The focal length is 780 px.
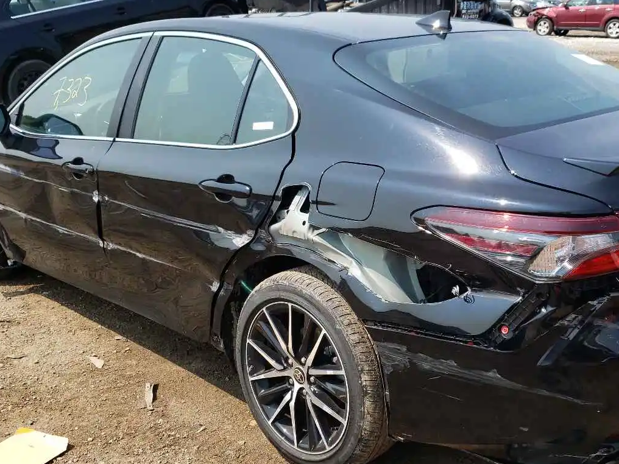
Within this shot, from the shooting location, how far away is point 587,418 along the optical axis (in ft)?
7.21

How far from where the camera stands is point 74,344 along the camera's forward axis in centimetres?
425

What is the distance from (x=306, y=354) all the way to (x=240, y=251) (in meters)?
0.49

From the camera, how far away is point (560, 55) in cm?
344

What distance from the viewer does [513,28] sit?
374 centimetres

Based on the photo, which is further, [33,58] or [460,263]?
[33,58]

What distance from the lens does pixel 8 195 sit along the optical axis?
4.51 m

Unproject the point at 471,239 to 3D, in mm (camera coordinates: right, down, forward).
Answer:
(482, 23, 2273)

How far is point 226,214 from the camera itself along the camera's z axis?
10.0ft

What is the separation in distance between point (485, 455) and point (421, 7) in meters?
12.2

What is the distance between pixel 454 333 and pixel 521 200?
45 cm

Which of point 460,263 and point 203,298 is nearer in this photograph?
point 460,263

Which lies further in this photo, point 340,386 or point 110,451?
point 110,451

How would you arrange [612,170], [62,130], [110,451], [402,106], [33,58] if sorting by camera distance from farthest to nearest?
[33,58] > [62,130] > [110,451] > [402,106] > [612,170]

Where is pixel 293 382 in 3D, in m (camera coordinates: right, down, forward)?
(-0.06, 0.57, 2.92)

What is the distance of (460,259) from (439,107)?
0.61m

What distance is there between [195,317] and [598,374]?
1799mm

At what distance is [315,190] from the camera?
2.74 meters

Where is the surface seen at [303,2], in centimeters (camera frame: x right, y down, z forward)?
(-8, -339, 1155)

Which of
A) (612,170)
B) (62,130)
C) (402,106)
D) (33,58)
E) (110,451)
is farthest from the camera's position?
(33,58)

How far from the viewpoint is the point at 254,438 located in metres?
3.25

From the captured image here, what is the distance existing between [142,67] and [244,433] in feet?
5.74

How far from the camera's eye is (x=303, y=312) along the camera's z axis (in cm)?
281
